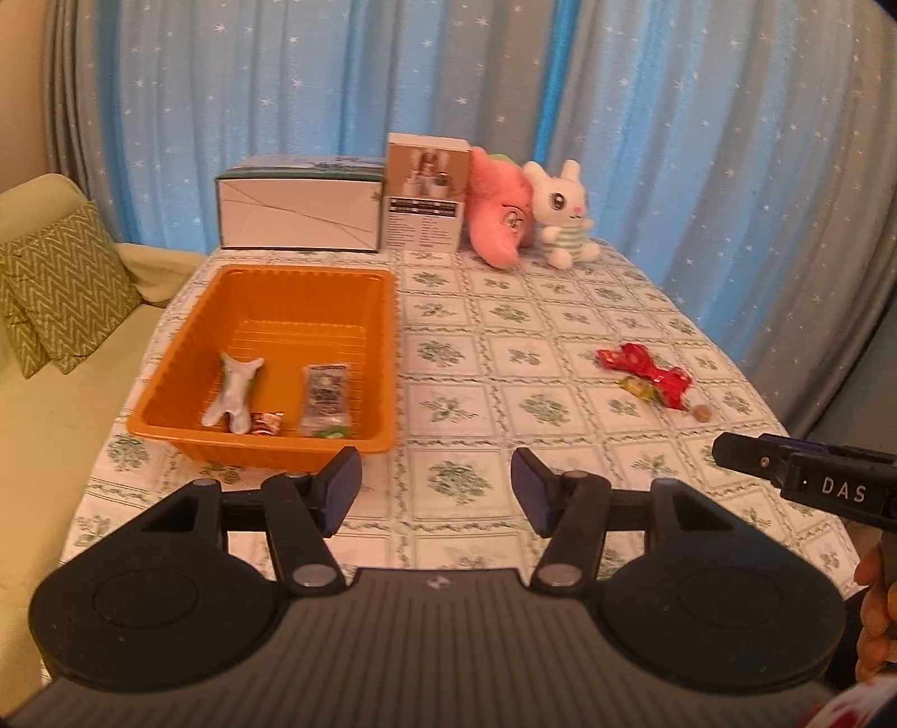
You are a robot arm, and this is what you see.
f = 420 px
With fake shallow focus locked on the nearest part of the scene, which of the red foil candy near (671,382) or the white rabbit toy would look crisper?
The red foil candy
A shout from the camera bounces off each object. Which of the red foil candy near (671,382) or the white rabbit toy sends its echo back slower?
The white rabbit toy
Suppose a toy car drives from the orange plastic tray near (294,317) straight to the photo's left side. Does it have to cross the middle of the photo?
No
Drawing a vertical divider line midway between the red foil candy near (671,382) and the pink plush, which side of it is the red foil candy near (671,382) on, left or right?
Right
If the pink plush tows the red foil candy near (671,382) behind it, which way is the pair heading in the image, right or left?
Left
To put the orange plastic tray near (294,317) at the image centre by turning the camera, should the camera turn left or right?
Left
